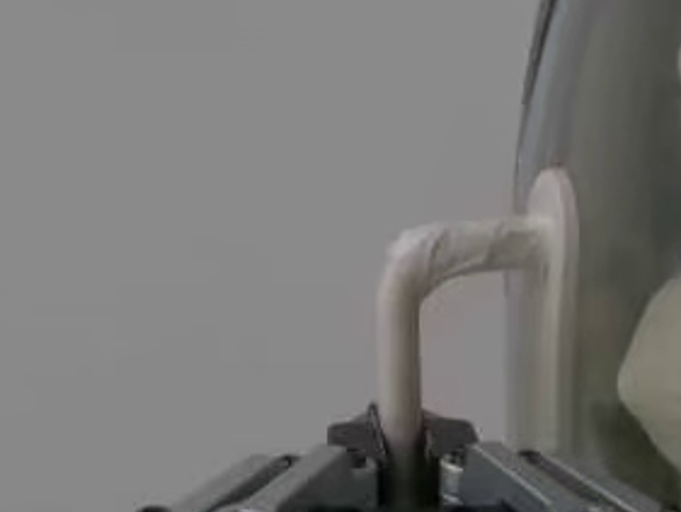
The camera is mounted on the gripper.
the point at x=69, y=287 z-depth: 51.9 centimeters
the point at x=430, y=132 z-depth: 52.8 centimeters
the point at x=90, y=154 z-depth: 51.8 centimeters
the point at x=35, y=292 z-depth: 51.8 centimeters
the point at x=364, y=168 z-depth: 52.7 centimeters
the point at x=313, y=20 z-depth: 52.4 centimeters
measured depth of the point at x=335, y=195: 52.7 centimeters
